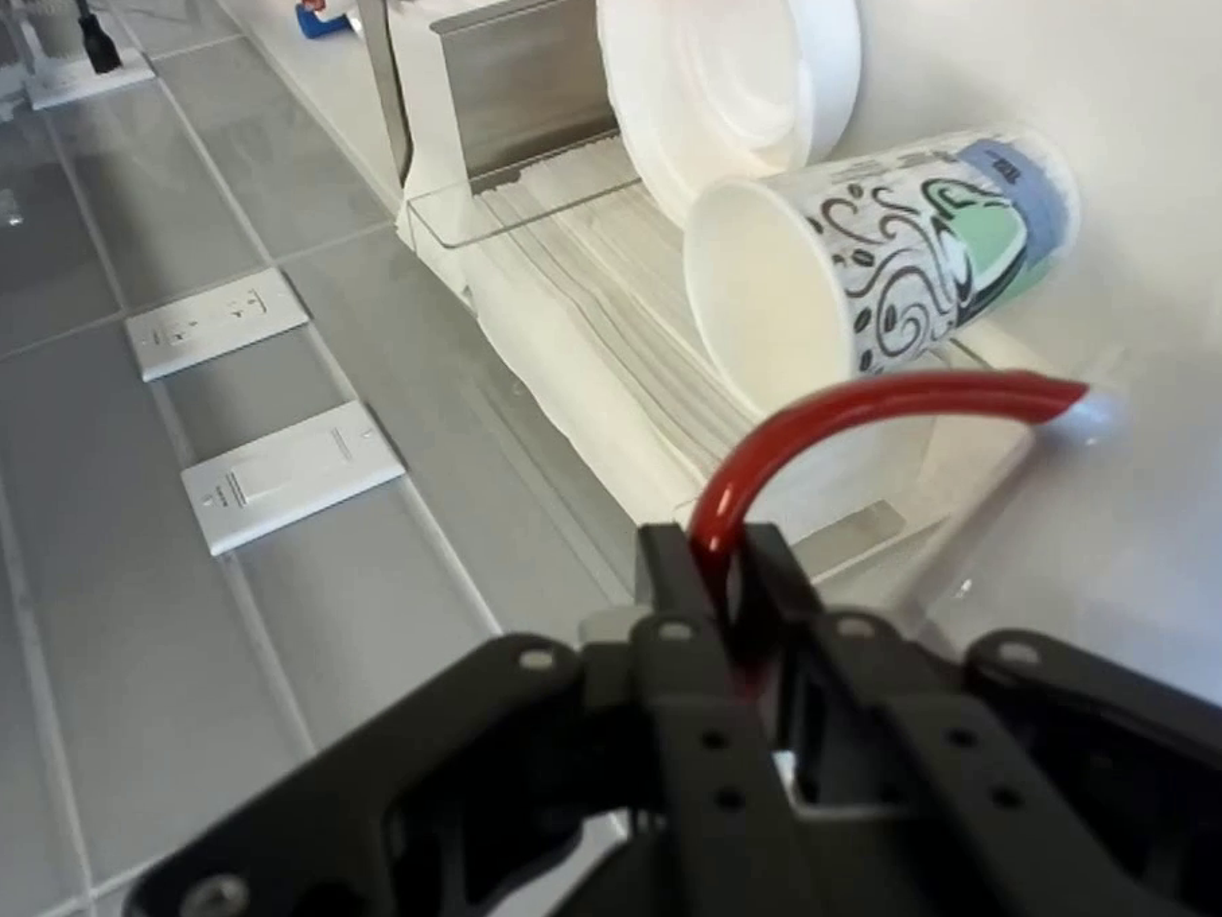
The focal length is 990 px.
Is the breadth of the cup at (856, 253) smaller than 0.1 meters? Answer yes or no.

yes

